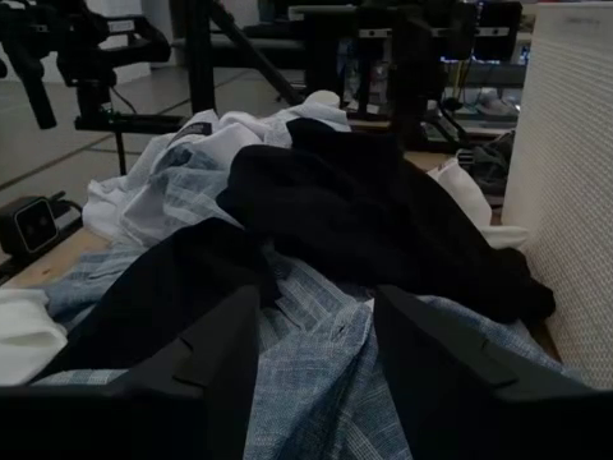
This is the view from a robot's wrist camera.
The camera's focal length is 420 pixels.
How far across, left or right, is the blue checked cloth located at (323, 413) from the jaws?
My estimate is 6 millimetres right.
How far does the black garment located at (353, 211) sit from the gripper fingertips?
It's 151 millimetres.
Work out how far the blue checked cloth is from the camera's viewpoint.
Looks like 154 millimetres.
